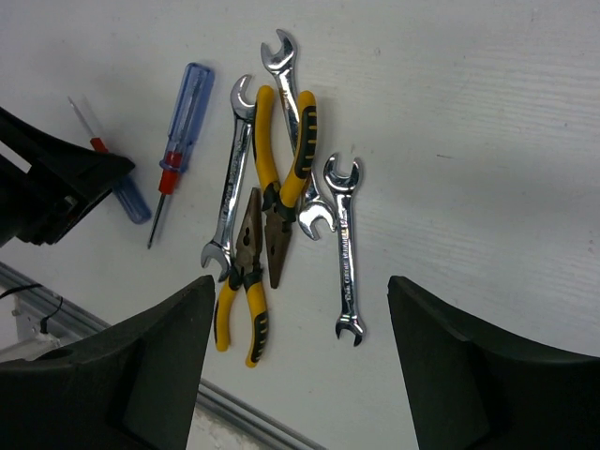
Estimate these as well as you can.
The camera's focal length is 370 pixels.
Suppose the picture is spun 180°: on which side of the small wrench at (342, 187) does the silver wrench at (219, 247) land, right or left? right
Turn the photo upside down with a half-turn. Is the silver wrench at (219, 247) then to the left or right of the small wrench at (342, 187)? right
